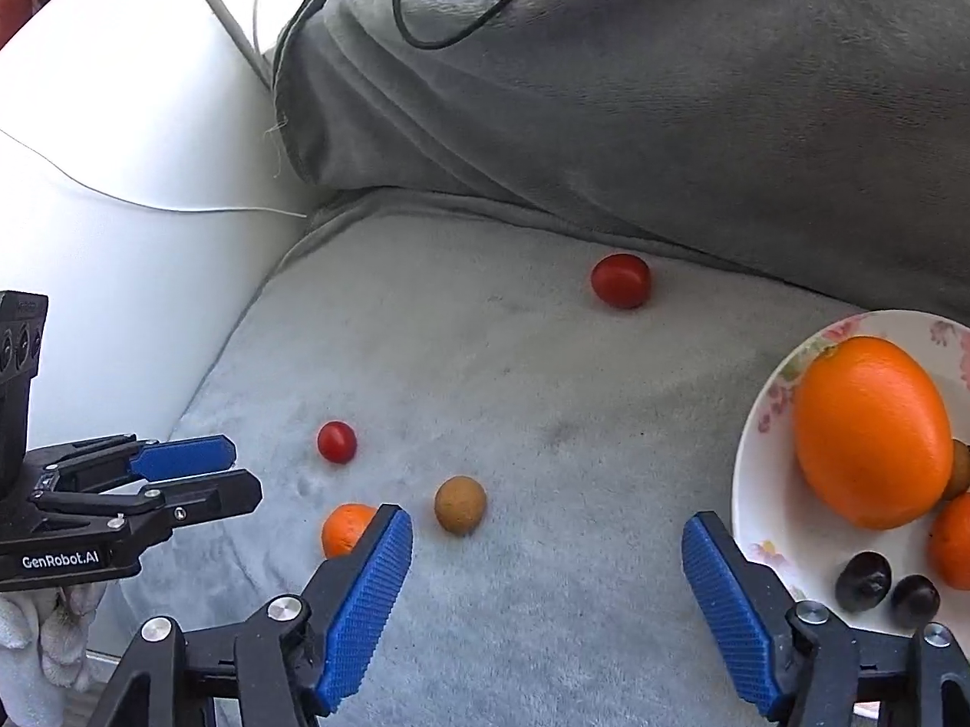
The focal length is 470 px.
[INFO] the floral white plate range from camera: 16.5 centimetres
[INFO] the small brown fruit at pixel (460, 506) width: 2.4 centimetres
